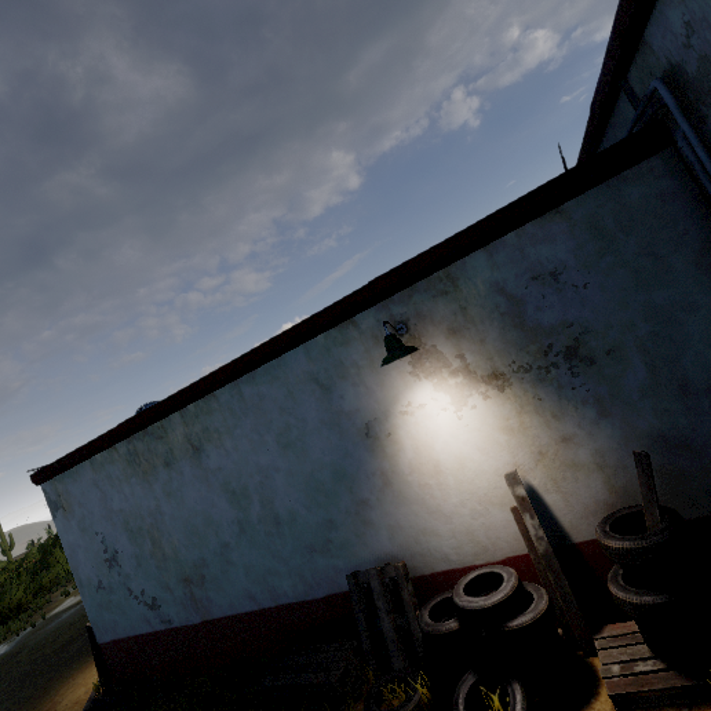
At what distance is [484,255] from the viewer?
4.75m

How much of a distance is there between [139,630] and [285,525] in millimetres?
4038

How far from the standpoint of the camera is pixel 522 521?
493 centimetres

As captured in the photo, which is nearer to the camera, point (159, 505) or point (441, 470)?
point (441, 470)

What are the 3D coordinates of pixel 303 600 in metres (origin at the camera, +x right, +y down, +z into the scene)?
(-0.74, 3.38, 6.31)

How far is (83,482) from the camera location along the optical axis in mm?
7908

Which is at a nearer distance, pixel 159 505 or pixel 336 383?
pixel 336 383

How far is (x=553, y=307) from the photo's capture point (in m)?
4.59

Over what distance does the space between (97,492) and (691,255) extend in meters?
9.12

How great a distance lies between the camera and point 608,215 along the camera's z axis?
4290 millimetres

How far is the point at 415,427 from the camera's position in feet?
17.5

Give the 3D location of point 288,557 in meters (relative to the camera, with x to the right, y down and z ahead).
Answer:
(-0.96, 2.81, 6.31)

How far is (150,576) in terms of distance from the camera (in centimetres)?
750

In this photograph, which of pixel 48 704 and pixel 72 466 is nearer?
pixel 72 466

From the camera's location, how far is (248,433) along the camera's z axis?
20.6ft

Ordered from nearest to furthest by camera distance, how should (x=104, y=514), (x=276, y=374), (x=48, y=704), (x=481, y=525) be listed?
(x=481, y=525) → (x=276, y=374) → (x=104, y=514) → (x=48, y=704)

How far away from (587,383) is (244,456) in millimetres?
4459

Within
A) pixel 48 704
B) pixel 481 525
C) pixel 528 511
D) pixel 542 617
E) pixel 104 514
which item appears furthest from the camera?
pixel 48 704

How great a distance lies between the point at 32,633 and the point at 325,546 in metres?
19.6

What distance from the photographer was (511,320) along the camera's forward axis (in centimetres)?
475

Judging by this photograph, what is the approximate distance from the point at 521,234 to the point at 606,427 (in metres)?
2.09

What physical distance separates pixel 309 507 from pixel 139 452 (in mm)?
3213

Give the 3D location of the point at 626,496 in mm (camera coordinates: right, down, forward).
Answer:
(2628, 1362, 4609)
